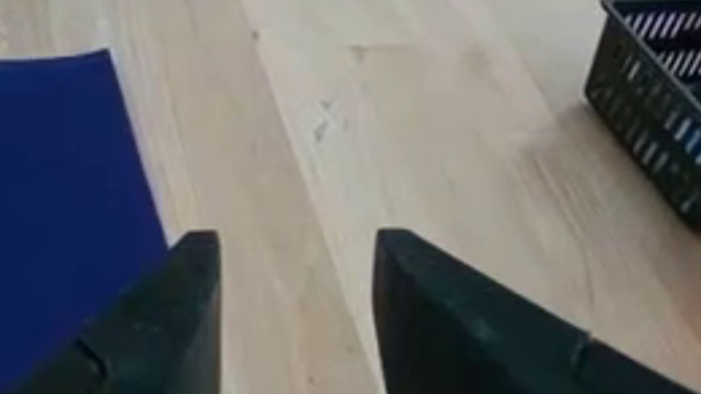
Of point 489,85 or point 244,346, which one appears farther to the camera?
point 489,85

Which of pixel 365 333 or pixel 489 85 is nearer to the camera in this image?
pixel 365 333

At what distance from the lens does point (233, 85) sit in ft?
1.249

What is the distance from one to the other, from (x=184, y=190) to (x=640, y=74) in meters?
0.210

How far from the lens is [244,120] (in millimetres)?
368

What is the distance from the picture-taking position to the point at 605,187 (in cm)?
41.6

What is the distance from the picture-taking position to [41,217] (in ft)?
0.991

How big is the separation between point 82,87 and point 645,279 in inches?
9.65

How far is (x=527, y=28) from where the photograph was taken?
482 millimetres

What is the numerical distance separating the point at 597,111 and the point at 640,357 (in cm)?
13.2

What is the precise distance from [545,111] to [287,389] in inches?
8.27

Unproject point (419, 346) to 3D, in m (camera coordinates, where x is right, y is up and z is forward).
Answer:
(0.006, -0.015, 0.092)

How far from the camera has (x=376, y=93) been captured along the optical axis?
40.8 centimetres

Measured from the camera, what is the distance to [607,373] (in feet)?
0.241

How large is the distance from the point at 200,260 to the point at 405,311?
0.022m

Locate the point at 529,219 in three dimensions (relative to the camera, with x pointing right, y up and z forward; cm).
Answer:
(7.3, -0.9, 38.6)

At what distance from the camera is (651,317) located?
0.373 m

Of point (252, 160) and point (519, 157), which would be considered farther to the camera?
point (519, 157)

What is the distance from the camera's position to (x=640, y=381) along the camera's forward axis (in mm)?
73

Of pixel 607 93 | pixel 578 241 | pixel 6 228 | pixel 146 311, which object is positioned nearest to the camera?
pixel 146 311

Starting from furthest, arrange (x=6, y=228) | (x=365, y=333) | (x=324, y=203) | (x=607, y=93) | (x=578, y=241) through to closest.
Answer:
(x=607, y=93)
(x=578, y=241)
(x=324, y=203)
(x=365, y=333)
(x=6, y=228)

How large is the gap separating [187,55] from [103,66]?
1.59 inches

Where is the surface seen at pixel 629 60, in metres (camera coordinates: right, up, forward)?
(0.123, 0.062, 0.412)
